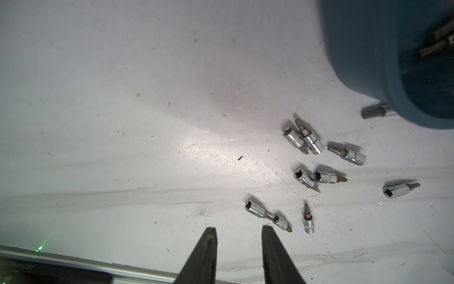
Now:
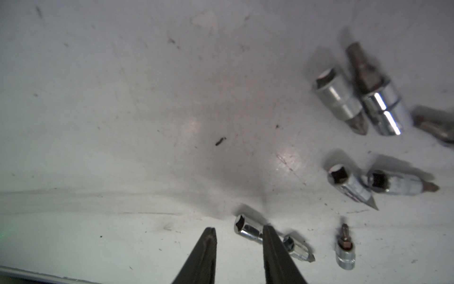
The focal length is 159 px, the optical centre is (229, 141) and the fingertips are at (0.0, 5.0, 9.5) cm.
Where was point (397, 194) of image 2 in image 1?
[326, 182]
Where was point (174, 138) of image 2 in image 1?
[217, 156]
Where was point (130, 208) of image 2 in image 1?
[182, 200]
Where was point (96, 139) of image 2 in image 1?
[175, 158]
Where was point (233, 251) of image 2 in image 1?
[241, 229]
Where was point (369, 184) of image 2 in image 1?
[314, 178]
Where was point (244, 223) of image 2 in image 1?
[250, 205]
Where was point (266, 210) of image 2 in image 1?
[263, 197]
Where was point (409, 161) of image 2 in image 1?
[331, 166]
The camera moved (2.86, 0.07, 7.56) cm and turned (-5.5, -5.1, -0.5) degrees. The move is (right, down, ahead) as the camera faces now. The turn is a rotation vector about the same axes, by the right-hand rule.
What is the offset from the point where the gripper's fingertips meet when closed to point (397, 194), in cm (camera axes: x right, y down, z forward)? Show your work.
In image 1: (326, 182)
Lens distortion: small
With the camera's turn undone = (326, 182) rotated by (5.5, 5.1, 0.5) degrees = (344, 169)
Shift in x = 344 - 397 = -53 px
Pixels from centre = 344 - 229 = 115 px
Depth = (focal length * move right - pixels from centre * move ahead) / shift = (159 * 2.86 - 115 * 7.56) / (-53) = (454.74 - 869.4) / (-53) = -414.66 / (-53) = 7.8 cm
Right of the camera = (x - centre x) * depth / focal length = (397 - 229) * 7.8 / 159 = 8.2 cm
Down from the camera = (y - centre y) * depth / focal length = (194 - 141) * 7.8 / 159 = 2.6 cm
Offset = (right, down, depth) - fingertips = (8.2, 2.6, 7.8) - (0.0, 5.0, 9.5) = (8.2, -2.4, -1.7) cm
Is that point where the fingertips would close? no
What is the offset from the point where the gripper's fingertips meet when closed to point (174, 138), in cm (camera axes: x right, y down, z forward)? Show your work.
In image 1: (217, 156)
Lens distortion: small
With the camera's turn undone = (217, 156) rotated by (5.5, 5.1, 0.5) degrees = (231, 141)
Shift in x = 231 - 174 = 57 px
Pixels from centre = 231 - 229 = 2 px
Depth = (focal length * move right - pixels from centre * move ahead) / shift = (159 * 2.86 - 2 * 7.56) / 57 = (454.74 - 15.12) / 57 = 439.62 / 57 = 7.7 cm
Right of the camera = (x - centre x) * depth / focal length = (174 - 229) * 7.7 / 159 = -2.7 cm
Down from the camera = (y - centre y) * depth / focal length = (138 - 141) * 7.7 / 159 = -0.1 cm
Offset = (right, down, depth) - fingertips = (-2.7, -0.1, 7.7) - (0.0, 5.0, 9.5) = (-2.7, -5.1, -1.8) cm
Is that point where the fingertips would close? no
